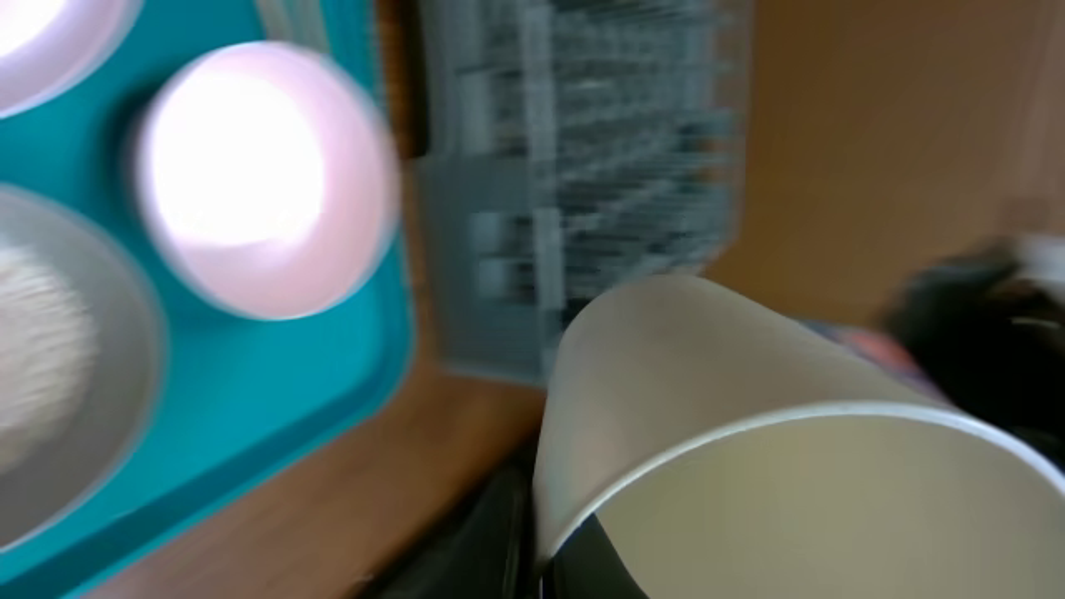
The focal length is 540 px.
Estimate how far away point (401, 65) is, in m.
0.349
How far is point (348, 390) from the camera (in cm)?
34.3
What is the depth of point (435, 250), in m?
0.379
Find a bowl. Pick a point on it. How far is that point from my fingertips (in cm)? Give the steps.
Where the fingertips would meet: pixel (529, 492), depth ≈ 9.5 cm
Bowl: pixel (263, 172), depth ≈ 26.7 cm
Ahead = object depth - fingertip depth = 26.7 - 9.5 = 17.2 cm
Right of the fingertips ≈ -13.3 cm
Down from the fingertips ≈ -9.8 cm
Straight-line distance = √(ahead² + right² + down²) = √(17.2² + (-13.3)² + (-9.8)²) = 23.8 cm
